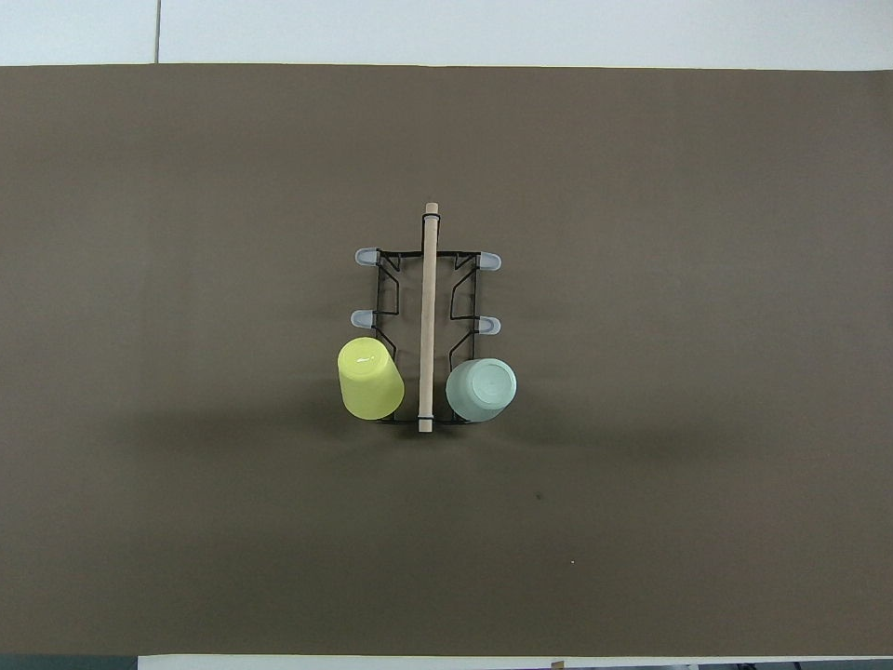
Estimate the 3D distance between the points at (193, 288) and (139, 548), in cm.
34.5
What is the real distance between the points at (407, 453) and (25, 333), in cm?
53.6
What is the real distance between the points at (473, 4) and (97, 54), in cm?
54.3
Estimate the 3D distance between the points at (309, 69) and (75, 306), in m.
0.455
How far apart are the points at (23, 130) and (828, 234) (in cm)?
112.5
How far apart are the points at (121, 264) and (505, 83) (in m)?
0.587
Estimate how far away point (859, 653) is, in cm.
81.1
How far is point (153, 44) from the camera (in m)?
0.906
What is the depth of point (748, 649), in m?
0.813
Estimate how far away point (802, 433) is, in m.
0.843
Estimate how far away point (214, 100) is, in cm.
89.4
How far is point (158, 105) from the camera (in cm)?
88.7
